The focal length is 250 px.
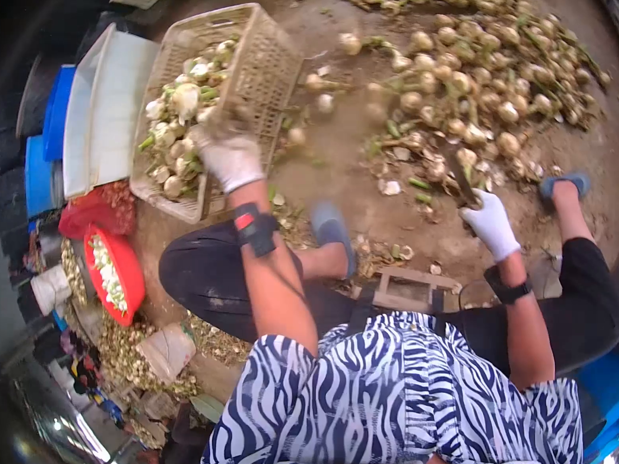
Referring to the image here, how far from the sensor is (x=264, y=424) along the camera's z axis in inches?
6.04

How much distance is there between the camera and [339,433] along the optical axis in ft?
0.475

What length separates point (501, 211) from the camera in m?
0.294

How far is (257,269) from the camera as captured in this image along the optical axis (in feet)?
1.106

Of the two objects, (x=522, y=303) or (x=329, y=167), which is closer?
(x=522, y=303)

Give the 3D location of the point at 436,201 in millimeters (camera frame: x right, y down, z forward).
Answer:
(337, -85, 589)

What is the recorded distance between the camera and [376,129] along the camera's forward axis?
1.849ft

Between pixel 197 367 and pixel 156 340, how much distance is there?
407mm

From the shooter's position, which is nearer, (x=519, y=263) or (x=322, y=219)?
(x=519, y=263)

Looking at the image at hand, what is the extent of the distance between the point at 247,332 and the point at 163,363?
93.4 cm

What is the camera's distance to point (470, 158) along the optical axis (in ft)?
1.587

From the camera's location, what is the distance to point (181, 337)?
1067 mm

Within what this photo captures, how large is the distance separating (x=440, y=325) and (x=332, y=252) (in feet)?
1.003

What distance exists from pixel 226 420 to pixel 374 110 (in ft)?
2.120

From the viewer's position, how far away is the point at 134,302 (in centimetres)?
121.6

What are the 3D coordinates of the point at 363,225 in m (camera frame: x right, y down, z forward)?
(0.148, -0.018, 0.667)

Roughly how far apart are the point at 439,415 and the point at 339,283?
58.3 cm

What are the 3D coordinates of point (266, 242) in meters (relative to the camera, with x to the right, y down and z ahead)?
(-0.056, 0.013, 0.316)

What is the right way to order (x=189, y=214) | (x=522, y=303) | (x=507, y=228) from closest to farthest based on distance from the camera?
(x=522, y=303), (x=507, y=228), (x=189, y=214)

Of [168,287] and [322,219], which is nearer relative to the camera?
[168,287]

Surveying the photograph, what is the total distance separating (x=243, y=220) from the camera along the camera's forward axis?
0.989ft

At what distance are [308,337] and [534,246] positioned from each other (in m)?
0.692

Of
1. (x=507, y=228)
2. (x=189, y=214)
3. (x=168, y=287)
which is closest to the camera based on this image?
(x=507, y=228)
